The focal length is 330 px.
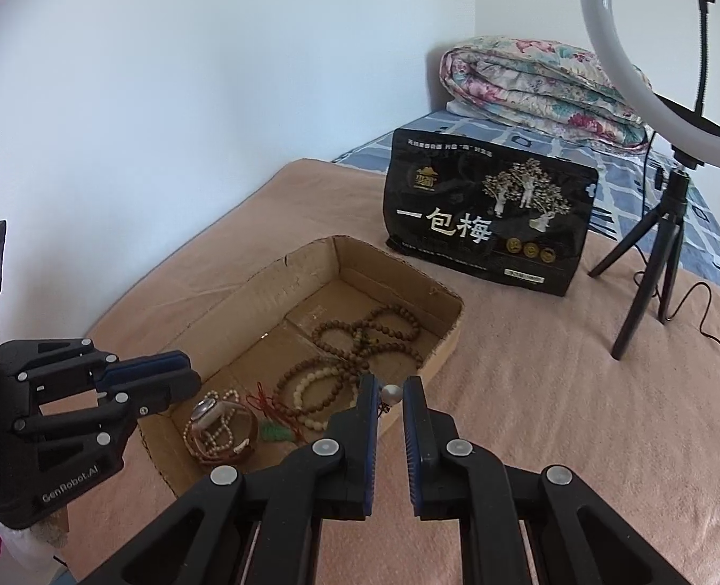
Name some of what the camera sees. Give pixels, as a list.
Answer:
- ring-light tripod (654, 269)

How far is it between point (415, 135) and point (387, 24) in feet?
1.987

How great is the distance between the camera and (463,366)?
0.920 ft

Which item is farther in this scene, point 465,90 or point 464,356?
point 465,90

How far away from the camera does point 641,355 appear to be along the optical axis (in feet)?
0.843

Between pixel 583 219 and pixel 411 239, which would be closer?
pixel 583 219

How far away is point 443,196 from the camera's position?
346 mm

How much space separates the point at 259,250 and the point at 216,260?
0.065 meters

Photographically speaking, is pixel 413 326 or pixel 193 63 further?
pixel 193 63

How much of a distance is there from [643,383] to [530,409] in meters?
0.145

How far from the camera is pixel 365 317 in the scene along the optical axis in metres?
0.325

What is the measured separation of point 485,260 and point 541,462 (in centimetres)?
22.5

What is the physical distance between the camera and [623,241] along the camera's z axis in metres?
0.288

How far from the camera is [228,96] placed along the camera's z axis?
17.06 inches

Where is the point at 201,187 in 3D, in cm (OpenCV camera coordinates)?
(-26.0, -17.0, 46.9)

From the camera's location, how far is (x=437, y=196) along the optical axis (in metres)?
0.349

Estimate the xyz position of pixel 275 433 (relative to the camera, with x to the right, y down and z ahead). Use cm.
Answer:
(-7.0, 11.4, 24.3)

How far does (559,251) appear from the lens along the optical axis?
299mm
